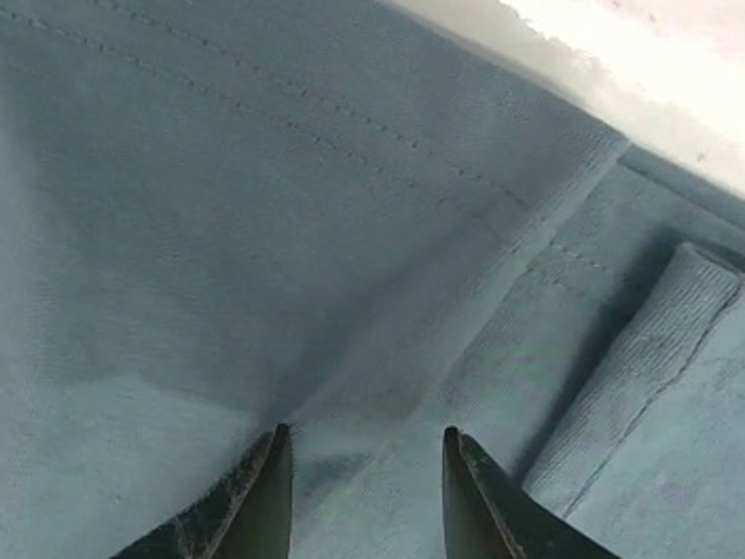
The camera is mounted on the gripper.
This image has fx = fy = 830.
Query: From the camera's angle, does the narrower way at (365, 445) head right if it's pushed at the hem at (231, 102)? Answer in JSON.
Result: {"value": "no"}
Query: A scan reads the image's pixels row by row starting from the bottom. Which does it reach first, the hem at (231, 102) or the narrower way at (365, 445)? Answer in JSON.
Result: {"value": "the narrower way"}
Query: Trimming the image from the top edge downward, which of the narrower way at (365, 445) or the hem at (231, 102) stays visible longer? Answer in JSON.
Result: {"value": "the narrower way"}
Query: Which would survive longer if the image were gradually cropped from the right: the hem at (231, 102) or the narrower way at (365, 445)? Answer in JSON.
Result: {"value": "the hem"}
